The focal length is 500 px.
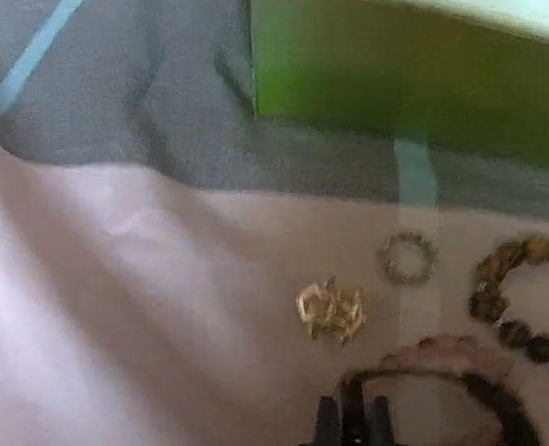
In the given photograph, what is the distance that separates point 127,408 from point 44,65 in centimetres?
18.1

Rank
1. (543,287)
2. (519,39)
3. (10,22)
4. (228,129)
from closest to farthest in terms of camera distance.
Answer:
(519,39)
(543,287)
(228,129)
(10,22)

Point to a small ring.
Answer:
[407,257]

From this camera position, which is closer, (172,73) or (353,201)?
(353,201)

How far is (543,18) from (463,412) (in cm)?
24.1

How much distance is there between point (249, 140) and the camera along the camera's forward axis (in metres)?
0.204

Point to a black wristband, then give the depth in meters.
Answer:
[514,429], 0.143 meters

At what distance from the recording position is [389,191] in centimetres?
19.2

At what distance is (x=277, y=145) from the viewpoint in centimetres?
20.3

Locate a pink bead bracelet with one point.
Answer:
(433, 354)

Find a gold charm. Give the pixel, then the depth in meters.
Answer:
(331, 310), 0.157 meters

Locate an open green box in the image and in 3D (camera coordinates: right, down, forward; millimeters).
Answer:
[510, 95], at (86, -50, 168)

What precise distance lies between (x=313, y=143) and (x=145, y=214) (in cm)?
7.3

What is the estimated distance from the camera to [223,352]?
0.163 meters

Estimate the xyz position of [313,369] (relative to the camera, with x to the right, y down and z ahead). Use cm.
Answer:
(1.2, 4.9, 16.0)

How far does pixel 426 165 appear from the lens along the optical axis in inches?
7.82

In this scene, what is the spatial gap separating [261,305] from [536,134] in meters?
0.130

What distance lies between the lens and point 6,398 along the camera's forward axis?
6.09 inches

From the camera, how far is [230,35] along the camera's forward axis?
234 millimetres

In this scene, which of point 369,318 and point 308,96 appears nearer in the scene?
point 369,318

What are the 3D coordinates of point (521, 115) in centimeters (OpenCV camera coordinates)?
(9.5, -4.5, 17.5)

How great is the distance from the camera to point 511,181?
7.69 inches

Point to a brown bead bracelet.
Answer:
[542, 296]
